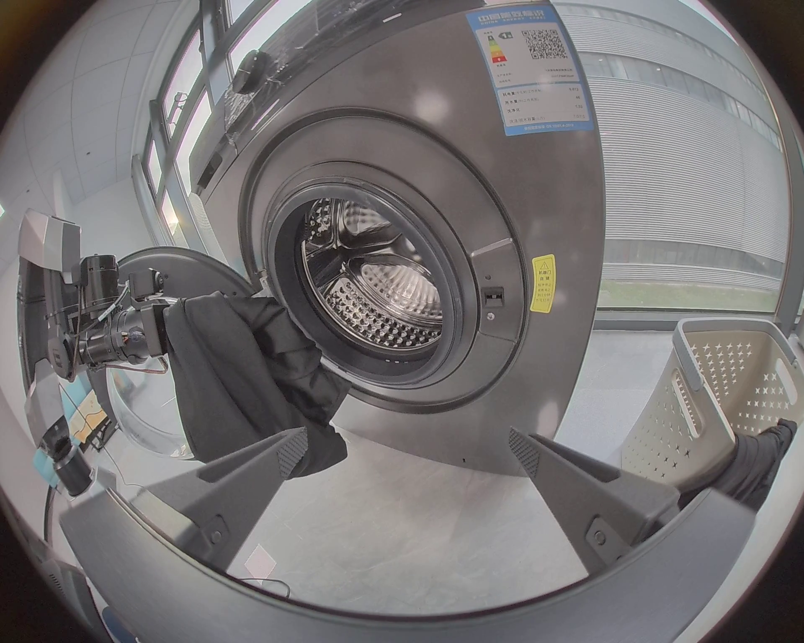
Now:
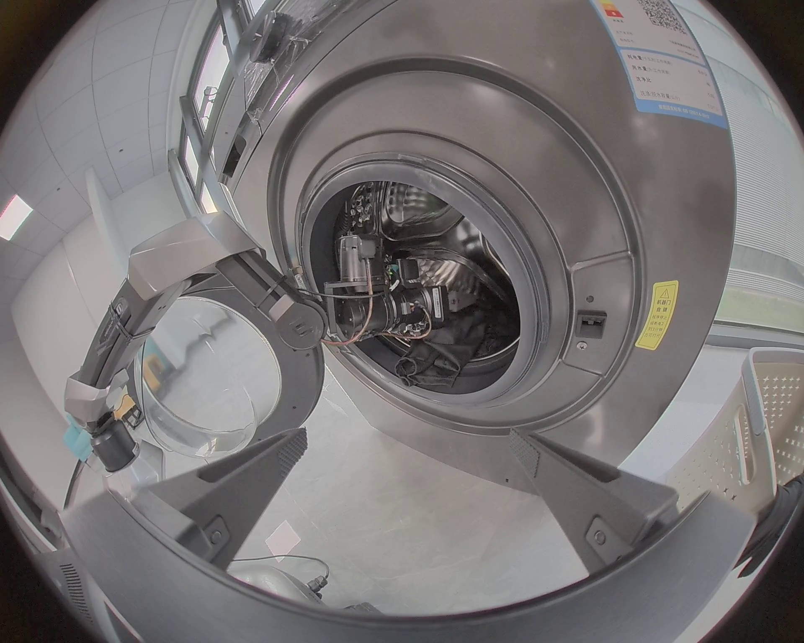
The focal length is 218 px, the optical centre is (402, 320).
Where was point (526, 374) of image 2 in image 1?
[454, 347]
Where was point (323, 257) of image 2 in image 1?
[286, 261]
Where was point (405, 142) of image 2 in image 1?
[348, 170]
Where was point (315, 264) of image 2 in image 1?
[279, 268]
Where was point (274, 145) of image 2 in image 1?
[247, 165]
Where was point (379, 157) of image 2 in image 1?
[330, 180]
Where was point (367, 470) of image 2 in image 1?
[335, 468]
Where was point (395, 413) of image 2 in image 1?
[355, 405]
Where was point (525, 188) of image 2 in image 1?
[431, 201]
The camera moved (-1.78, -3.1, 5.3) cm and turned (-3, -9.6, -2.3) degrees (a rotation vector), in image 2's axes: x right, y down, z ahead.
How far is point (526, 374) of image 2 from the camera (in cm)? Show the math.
In image 1: (454, 347)
Lens distortion: too large to triangulate
Depth by eye ≈ 19.4 cm
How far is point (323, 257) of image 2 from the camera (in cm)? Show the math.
In image 1: (286, 261)
Lens distortion: too large to triangulate
Depth by eye ≈ 30.7 cm
